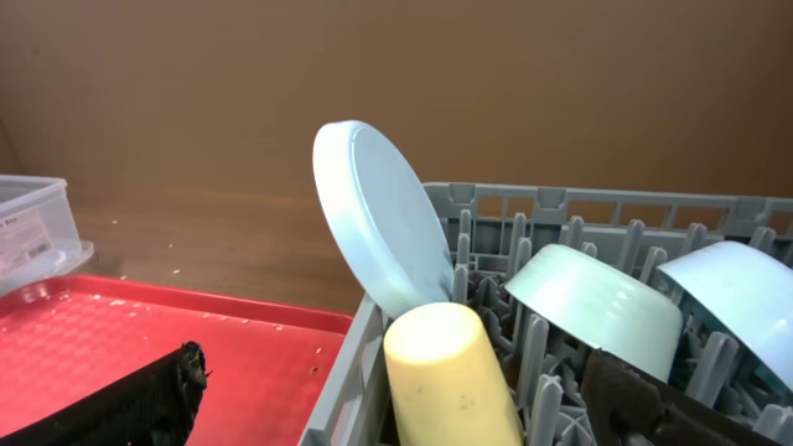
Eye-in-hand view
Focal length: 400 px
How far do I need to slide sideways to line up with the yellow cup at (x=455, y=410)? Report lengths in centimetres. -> 3.2 right
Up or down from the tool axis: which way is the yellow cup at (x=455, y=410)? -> down
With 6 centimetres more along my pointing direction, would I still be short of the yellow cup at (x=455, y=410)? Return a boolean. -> True
